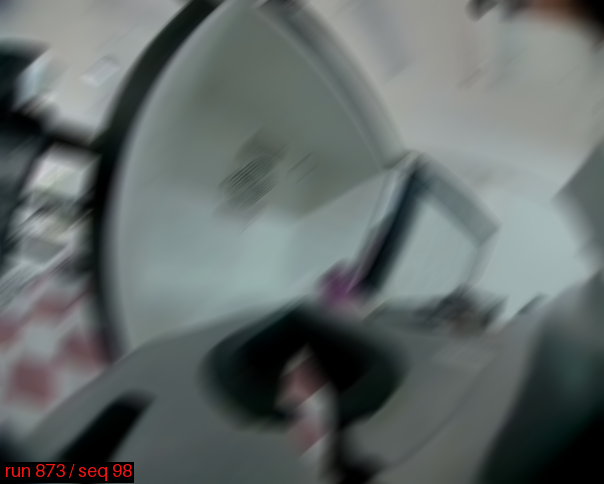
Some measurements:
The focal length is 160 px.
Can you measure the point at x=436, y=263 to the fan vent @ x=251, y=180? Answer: 19.9 inches
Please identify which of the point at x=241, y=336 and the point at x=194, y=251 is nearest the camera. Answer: the point at x=241, y=336
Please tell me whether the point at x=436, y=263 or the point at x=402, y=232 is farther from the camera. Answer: the point at x=436, y=263
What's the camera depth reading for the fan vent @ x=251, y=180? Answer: 13.2 inches
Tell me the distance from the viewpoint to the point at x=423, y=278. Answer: 14.4 inches
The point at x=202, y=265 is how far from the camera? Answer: 13.5 inches
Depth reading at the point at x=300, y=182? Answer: 16.9 inches
